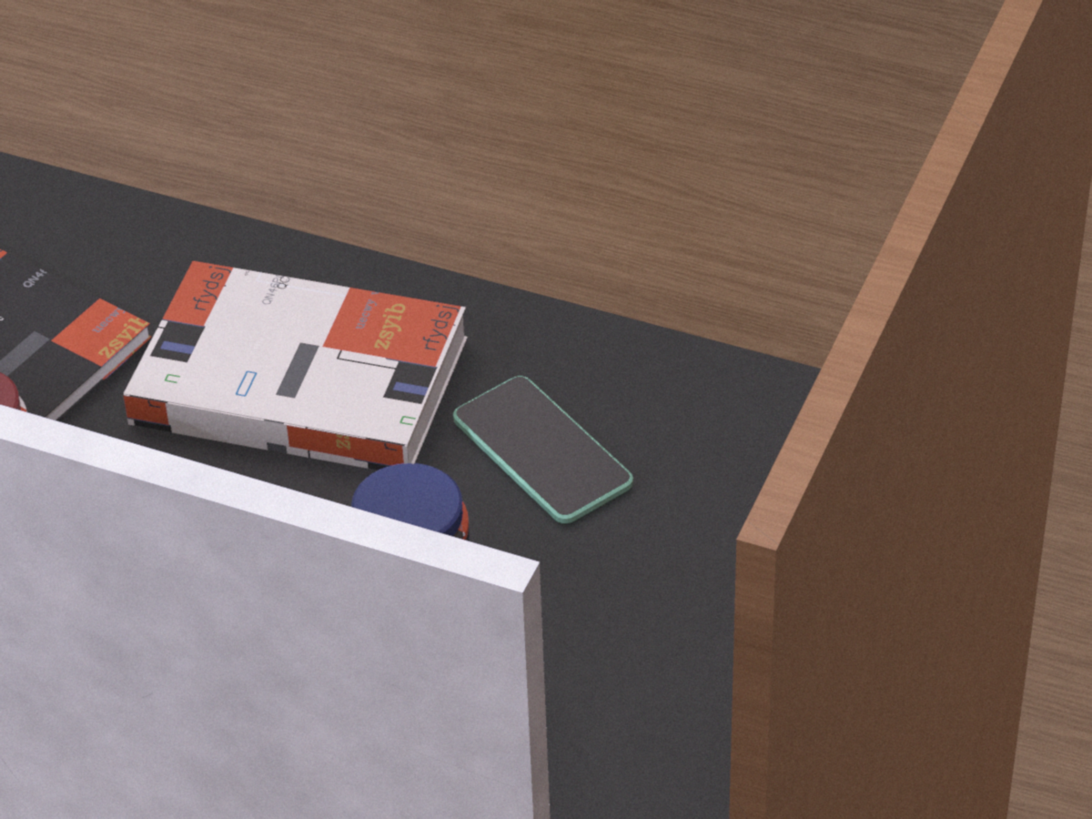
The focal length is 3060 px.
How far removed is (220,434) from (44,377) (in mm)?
150

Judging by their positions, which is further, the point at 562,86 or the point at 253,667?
the point at 562,86

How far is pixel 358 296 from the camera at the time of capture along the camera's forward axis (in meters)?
2.35

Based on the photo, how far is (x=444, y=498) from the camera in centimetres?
203.9

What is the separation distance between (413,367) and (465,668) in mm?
860

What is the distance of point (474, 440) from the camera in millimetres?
2282

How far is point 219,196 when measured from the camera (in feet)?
12.29

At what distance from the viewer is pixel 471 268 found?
3641mm

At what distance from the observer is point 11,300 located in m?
2.39

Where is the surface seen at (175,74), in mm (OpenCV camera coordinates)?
(-475, -429, 3916)

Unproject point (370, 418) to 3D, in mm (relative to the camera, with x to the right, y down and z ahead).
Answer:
(-130, 6, 2261)

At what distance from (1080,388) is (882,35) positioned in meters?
0.67

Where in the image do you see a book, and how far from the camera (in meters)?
(297,367), 2.301 meters

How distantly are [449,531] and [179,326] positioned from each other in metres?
0.41

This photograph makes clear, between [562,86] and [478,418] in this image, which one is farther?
[562,86]

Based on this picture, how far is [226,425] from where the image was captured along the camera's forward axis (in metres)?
2.28

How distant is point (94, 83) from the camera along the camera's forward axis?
12.819 ft

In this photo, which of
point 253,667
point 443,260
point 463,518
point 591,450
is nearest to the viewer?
point 253,667
